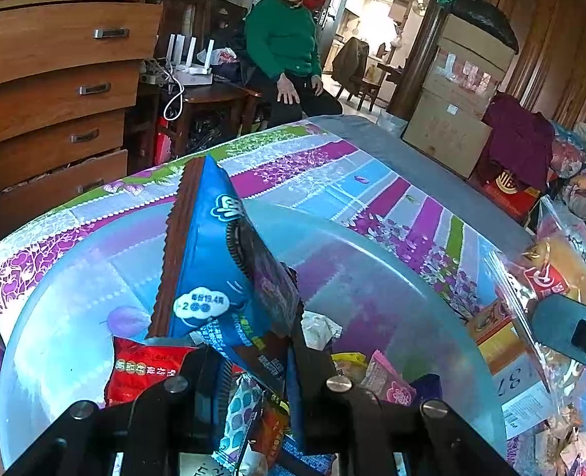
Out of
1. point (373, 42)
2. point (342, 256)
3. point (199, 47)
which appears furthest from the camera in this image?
point (373, 42)

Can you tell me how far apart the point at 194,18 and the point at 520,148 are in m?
1.84

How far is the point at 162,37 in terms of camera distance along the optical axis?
3.795 ft

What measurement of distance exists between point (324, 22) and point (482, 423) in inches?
93.87

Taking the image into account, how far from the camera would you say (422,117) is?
1557 millimetres

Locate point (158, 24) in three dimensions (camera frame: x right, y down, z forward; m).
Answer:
(-0.387, -0.653, 0.722)

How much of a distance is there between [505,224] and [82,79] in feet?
5.06

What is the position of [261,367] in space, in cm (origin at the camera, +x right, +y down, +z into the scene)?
(-0.9, 3.9, 8.8)

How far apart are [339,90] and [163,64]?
3468 millimetres

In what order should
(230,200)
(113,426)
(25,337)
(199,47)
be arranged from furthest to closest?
(199,47), (25,337), (230,200), (113,426)

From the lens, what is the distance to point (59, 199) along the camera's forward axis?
87.7 centimetres

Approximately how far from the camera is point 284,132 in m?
0.79

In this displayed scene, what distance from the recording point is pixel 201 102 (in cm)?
119.0

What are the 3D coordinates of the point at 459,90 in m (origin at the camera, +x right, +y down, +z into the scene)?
(0.943, -0.808, 1.426)

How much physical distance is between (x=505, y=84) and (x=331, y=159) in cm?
175.0

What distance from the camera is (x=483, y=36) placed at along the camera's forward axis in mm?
1215

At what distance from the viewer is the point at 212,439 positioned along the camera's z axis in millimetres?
62

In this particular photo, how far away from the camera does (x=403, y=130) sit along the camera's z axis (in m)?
1.71

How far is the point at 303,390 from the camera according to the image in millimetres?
77

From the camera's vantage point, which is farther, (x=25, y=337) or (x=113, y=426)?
(x=25, y=337)

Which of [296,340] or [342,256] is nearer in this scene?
[296,340]

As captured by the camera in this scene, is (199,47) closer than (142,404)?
No

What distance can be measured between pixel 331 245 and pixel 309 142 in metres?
0.57
